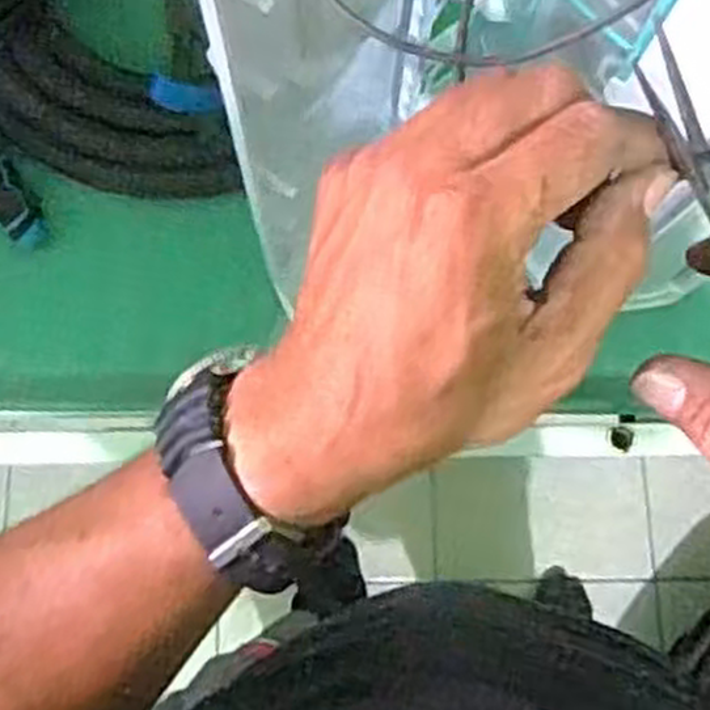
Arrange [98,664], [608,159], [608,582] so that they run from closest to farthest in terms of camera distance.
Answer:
[608,159] → [98,664] → [608,582]

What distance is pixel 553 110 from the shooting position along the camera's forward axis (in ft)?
0.91

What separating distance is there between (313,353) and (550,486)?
1181 millimetres

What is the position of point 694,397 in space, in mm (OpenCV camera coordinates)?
(100, 11, 312)

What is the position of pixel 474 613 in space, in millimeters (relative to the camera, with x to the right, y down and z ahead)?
(50, 106, 454)

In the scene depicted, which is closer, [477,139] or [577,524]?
[477,139]

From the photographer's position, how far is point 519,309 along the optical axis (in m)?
0.28

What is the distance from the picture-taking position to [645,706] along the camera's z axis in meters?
0.41

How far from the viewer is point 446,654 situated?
42.8 centimetres

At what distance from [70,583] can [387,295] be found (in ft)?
0.45

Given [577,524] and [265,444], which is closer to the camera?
[265,444]

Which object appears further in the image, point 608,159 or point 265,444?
point 265,444

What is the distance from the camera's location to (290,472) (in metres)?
0.30

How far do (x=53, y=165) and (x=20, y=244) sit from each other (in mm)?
68

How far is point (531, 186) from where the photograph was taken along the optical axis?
26.4cm

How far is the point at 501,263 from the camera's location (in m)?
0.27

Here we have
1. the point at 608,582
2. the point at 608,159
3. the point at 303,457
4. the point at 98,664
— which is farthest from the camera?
the point at 608,582

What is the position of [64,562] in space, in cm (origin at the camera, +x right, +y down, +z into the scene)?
(-9.0, 6.3, 32.7)

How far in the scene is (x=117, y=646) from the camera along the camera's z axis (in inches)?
12.90

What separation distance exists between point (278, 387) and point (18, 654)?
119mm

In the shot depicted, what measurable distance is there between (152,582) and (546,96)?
0.598 feet

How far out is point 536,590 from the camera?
1.43 metres

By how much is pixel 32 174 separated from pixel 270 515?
58.5 centimetres
